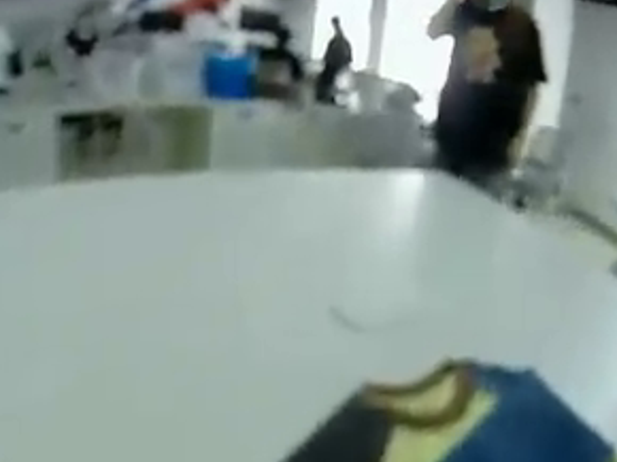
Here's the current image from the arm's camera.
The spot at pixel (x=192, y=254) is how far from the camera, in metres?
Approximately 0.61m.
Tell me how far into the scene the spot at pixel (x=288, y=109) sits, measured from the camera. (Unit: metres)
Approximately 2.45m.
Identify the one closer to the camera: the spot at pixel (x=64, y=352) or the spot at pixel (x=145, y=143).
The spot at pixel (x=64, y=352).
